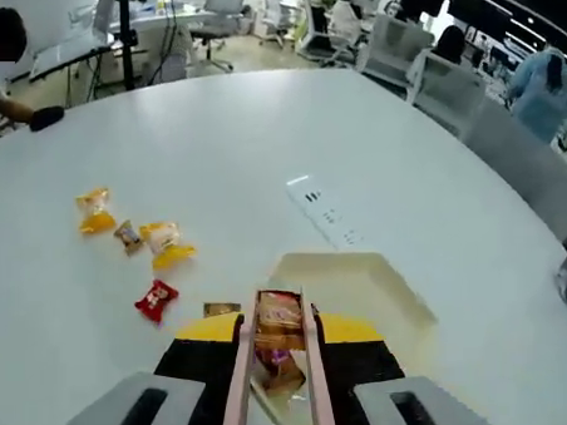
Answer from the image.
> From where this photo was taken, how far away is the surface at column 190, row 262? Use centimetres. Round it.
28 cm
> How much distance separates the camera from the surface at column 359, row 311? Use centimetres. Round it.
27 cm
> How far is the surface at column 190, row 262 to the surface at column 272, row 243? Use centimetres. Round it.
10 cm
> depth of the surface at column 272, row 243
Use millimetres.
321 mm
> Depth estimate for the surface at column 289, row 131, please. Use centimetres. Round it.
50 cm
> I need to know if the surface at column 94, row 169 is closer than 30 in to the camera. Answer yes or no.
yes
